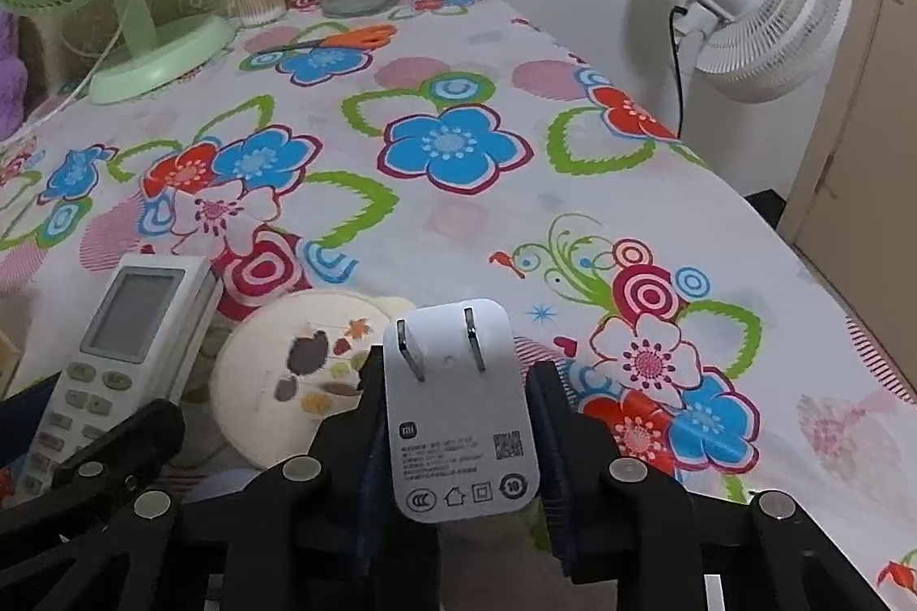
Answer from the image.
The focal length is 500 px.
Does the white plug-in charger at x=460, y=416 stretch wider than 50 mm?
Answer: No.
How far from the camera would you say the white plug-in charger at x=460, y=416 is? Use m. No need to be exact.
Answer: 0.09 m from the camera.
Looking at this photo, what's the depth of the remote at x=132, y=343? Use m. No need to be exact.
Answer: The remote at x=132, y=343 sits about 0.14 m away.
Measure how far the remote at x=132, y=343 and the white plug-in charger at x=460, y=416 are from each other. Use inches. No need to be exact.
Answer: Approximately 5 in.
